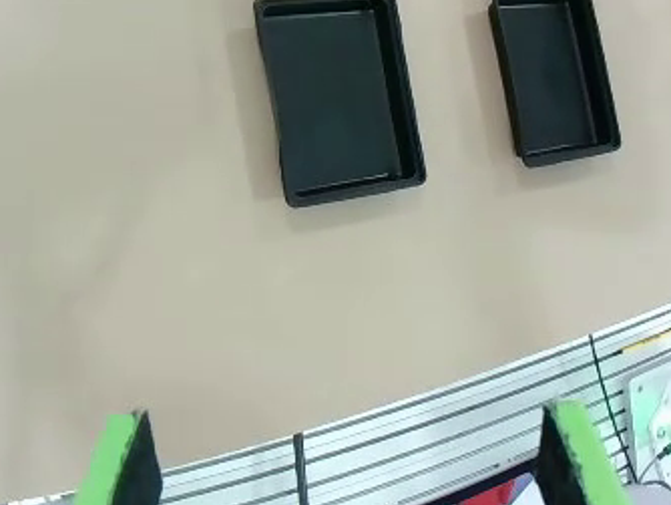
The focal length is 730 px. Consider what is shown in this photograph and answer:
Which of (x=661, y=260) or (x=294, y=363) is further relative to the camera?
(x=661, y=260)

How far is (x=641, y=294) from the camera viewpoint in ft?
2.662

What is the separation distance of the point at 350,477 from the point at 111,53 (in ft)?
1.776

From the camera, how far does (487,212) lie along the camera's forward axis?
0.726 m

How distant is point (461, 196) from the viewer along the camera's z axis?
0.714 m

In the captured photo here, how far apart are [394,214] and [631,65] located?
1.220 feet

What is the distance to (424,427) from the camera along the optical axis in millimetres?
858

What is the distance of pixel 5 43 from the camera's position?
0.550 metres

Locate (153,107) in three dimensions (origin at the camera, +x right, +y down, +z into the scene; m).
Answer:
(-0.157, -0.123, 0.601)

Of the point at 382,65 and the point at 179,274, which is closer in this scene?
the point at 179,274

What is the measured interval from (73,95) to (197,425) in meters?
0.305

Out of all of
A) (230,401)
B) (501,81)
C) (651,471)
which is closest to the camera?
(230,401)

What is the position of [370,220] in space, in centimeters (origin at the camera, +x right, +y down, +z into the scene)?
(3.3, -3.0, 67.9)

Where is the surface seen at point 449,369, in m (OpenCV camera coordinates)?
(0.113, 0.118, 0.713)

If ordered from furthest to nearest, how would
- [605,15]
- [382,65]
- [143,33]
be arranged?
[605,15]
[382,65]
[143,33]

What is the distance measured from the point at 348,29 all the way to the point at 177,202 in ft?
0.757

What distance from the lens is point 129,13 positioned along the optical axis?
0.589 metres

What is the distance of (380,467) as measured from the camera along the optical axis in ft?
2.763

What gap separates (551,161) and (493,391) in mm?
320

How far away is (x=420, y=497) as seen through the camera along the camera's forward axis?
0.865m

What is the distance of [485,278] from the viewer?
2.387 feet

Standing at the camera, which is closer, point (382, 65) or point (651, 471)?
point (382, 65)

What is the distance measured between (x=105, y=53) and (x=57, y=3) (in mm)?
63
